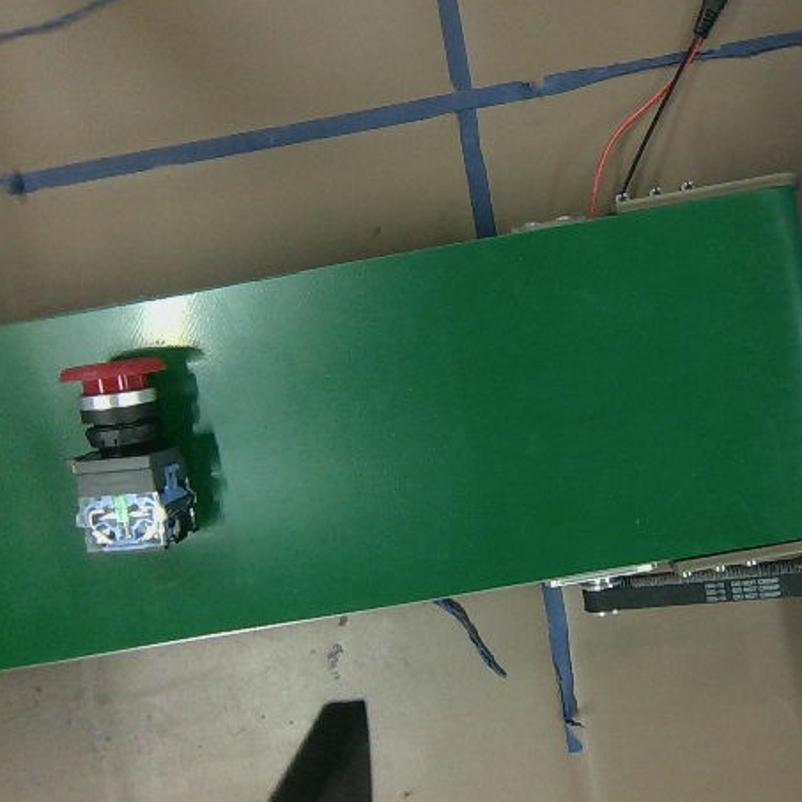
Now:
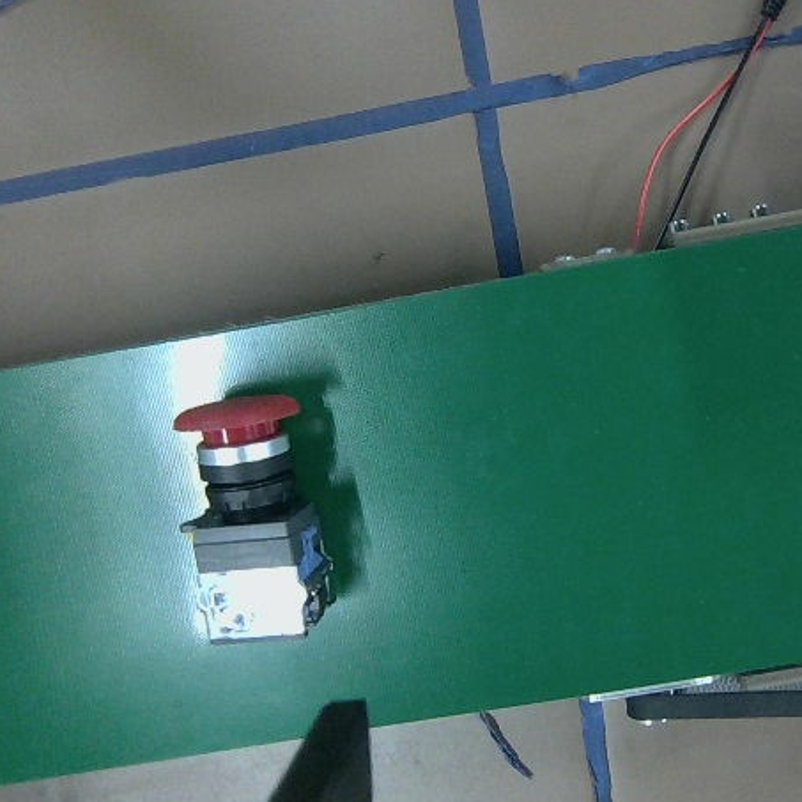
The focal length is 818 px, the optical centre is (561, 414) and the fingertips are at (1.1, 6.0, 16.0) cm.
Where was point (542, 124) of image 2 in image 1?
[514, 122]
